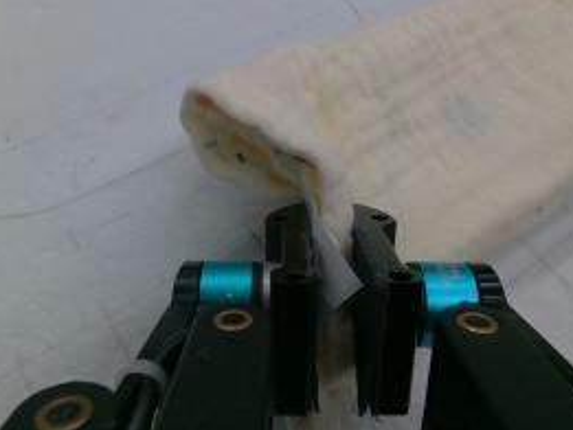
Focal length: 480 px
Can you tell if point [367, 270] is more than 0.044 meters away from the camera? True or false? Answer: true
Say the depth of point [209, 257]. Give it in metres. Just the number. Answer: 0.117
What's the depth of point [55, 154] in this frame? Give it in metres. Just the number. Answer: 0.129
